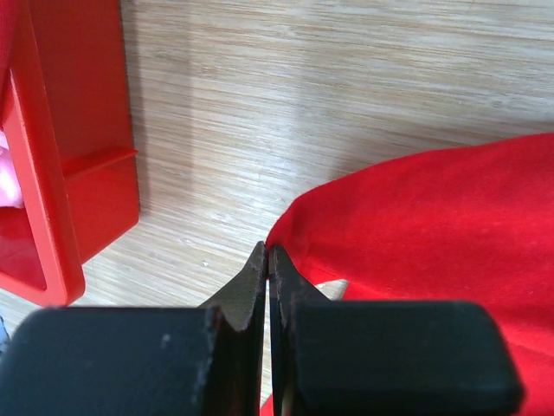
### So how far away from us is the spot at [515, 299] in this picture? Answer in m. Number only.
0.141

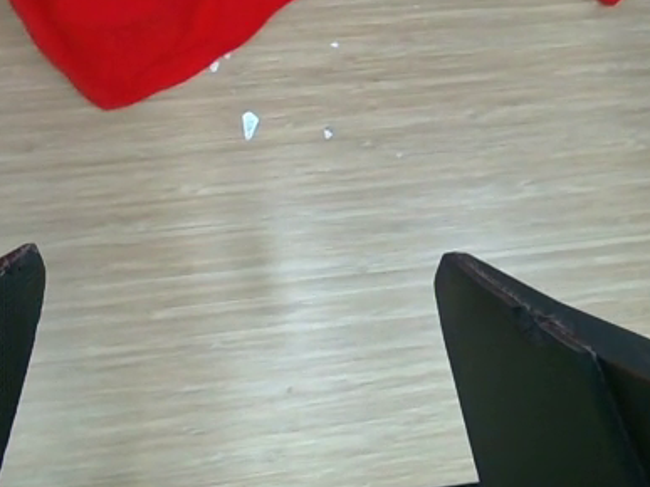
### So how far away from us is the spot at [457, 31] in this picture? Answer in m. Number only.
0.404

